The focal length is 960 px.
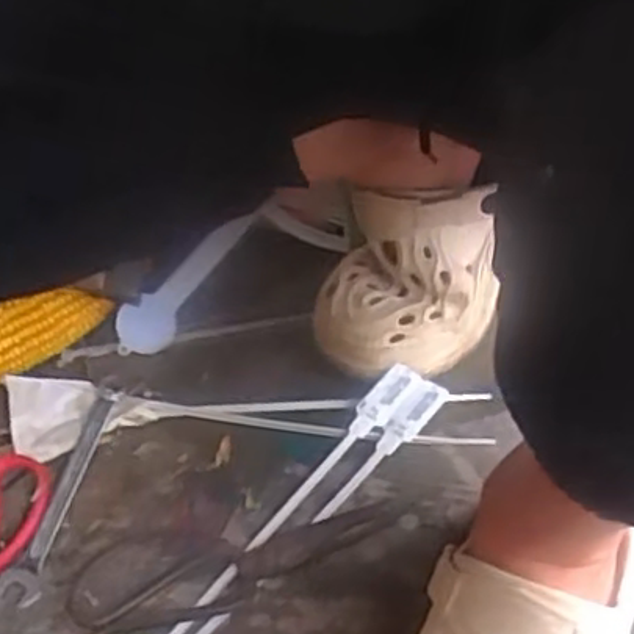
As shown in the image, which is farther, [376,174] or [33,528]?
[376,174]

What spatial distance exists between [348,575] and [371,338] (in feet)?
0.546

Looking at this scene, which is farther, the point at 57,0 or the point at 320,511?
the point at 320,511

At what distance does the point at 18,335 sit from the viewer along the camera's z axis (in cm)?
66.1

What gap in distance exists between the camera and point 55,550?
57.3 centimetres

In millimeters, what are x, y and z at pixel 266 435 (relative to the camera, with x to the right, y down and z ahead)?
(-33, 78, 631)

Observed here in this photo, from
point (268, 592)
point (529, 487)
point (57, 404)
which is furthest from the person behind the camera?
point (57, 404)

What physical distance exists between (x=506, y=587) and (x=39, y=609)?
10.82 inches

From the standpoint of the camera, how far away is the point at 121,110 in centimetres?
46.2

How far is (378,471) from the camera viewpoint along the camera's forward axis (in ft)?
1.992

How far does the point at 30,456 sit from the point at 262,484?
5.90 inches

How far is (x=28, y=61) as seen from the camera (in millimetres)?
458

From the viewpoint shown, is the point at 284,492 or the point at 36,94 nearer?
the point at 36,94

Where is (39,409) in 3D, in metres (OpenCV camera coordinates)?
(-0.180, 0.060, 0.628)

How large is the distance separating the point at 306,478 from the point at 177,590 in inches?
4.24

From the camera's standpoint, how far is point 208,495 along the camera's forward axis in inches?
23.49

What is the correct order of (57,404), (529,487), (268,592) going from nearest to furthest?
(529,487), (268,592), (57,404)

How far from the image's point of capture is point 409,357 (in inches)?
25.71

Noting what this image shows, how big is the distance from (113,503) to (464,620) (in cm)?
25.4

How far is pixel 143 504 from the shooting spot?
1.956ft

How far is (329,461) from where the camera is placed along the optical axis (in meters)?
0.611

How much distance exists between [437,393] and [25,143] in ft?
1.030

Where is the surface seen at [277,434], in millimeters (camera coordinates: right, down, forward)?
(-26, 77, 629)
